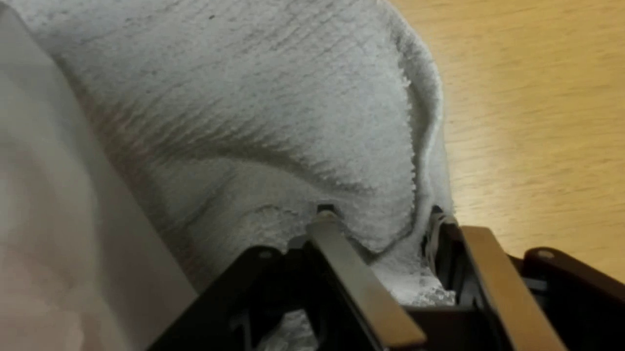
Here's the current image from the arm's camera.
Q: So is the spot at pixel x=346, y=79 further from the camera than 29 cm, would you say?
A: no
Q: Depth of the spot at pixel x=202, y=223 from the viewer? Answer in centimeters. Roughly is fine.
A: around 15 cm
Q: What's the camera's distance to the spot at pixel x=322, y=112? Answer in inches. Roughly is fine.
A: around 6 in
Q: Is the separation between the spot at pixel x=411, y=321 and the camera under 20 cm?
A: yes
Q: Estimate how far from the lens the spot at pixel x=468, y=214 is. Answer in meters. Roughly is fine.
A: around 0.17 m
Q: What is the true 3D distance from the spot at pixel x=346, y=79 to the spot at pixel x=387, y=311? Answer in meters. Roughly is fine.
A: around 0.10 m
